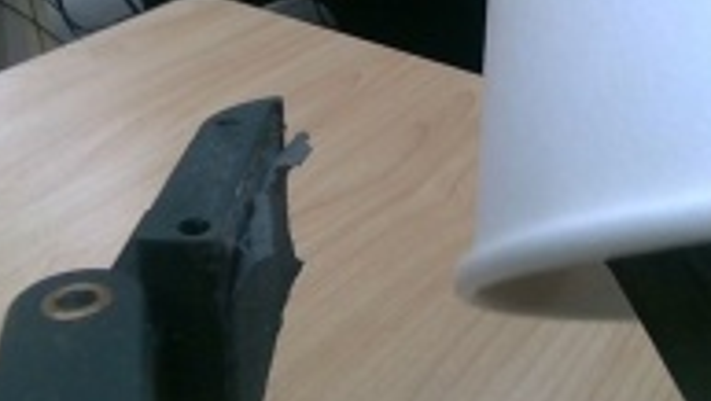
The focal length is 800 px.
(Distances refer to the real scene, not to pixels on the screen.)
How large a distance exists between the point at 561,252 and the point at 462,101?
0.354 m

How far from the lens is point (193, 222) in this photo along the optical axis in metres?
0.079

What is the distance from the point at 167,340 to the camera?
79 mm

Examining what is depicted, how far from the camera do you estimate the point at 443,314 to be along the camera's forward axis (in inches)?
11.74

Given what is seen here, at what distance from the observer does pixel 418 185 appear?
36.3cm

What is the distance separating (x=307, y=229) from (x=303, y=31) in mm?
202

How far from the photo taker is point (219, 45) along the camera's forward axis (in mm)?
486

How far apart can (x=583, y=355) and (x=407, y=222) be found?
0.095 meters

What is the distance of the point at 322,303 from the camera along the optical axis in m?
0.305

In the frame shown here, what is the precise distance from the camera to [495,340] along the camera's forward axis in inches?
11.32

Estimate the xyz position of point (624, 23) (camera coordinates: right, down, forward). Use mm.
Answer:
(29, -19, 84)

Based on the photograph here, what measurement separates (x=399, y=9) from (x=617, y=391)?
3.695ft

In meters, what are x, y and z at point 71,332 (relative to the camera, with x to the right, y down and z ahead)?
(-0.023, 0.011, 0.068)

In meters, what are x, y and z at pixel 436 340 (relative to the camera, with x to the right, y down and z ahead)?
(0.029, 0.049, 0.289)

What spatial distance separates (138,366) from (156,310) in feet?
0.046

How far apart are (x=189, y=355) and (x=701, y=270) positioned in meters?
0.052

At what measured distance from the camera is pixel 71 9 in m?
1.684

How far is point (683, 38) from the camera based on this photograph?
0.070 meters
